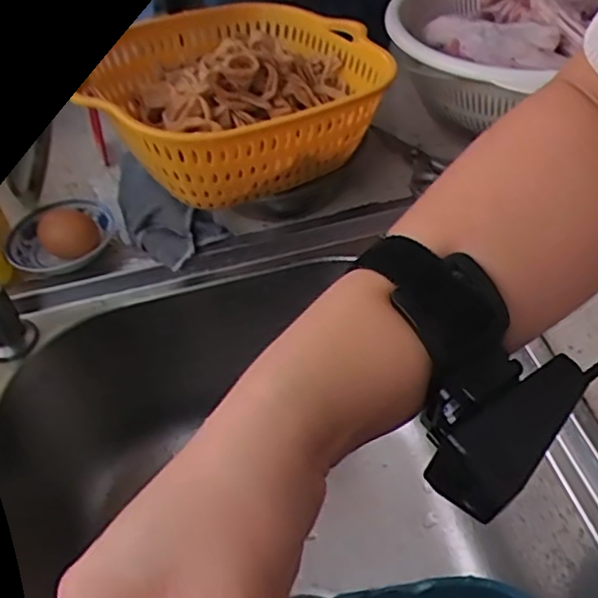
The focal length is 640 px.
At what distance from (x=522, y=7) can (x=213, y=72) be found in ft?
1.05

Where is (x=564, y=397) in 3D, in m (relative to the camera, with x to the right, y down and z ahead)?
(0.101, 0.037, 0.243)

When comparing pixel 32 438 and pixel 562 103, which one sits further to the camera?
pixel 32 438

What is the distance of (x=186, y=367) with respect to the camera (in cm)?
62.7

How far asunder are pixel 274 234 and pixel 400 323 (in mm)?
359

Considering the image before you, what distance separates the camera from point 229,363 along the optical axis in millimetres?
644

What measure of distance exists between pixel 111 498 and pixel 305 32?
47.9 centimetres

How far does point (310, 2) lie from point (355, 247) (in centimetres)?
30.0

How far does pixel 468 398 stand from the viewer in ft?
0.77

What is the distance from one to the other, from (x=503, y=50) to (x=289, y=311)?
301mm

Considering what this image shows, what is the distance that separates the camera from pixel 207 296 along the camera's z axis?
569mm

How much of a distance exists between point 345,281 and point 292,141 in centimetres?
24.6

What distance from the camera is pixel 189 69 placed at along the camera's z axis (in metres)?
0.54

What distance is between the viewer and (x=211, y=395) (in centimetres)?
66.4

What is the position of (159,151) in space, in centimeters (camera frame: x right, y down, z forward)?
(-9.8, -10.3, 44.8)

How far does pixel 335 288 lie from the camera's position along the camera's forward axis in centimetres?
24.1

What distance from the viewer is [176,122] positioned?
497 millimetres

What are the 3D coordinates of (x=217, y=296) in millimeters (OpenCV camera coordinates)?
(-72, -3, 571)

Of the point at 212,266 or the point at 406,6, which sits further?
the point at 406,6

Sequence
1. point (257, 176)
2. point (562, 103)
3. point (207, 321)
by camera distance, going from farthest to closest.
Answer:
point (207, 321), point (257, 176), point (562, 103)

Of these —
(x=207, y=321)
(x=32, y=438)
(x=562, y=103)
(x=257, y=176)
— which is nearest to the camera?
(x=562, y=103)

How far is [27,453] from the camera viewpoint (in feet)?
1.74

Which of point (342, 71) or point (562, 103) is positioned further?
point (342, 71)
